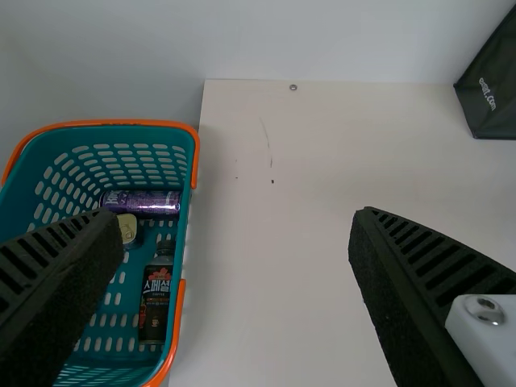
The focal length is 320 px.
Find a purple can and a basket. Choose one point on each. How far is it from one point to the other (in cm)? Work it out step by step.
Purple can: pixel (147, 205), depth ≈ 57.6 cm
Basket: pixel (61, 167), depth ≈ 52.8 cm
Offset in the image plane ≈ 14.7 cm
Depth offset = 57.6 − 52.8 = 4.8 cm
Distance = √(offset in the image plane² + depth offset²) = √(14.7² + 4.8²) = 15.5 cm
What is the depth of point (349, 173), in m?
0.508
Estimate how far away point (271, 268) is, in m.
0.438
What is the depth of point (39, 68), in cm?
57.3
